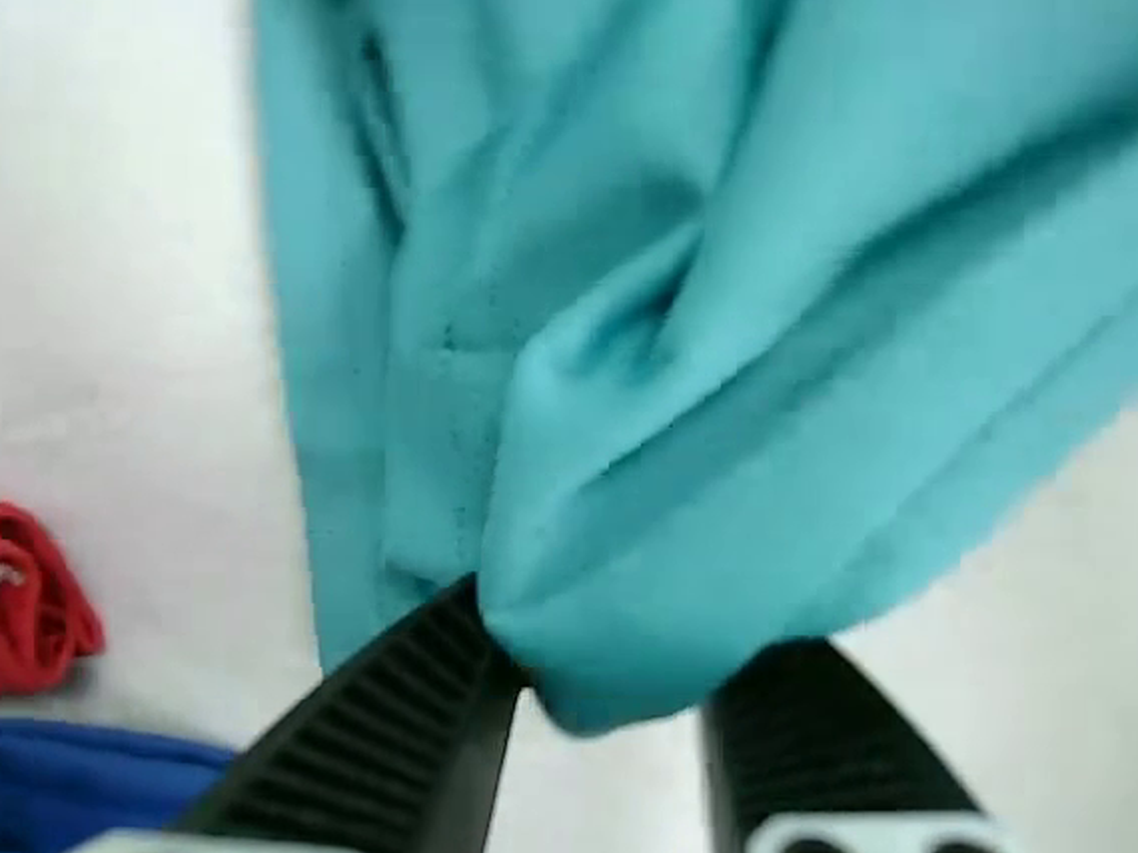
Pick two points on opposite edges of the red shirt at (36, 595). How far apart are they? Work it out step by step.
True size ≈ 3.0 cm
Endpoints: (36, 518), (36, 692)
Apparent size = 692 - 518 = 174 px
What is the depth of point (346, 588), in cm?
15.5
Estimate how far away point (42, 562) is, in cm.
15.3
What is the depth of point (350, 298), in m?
0.142
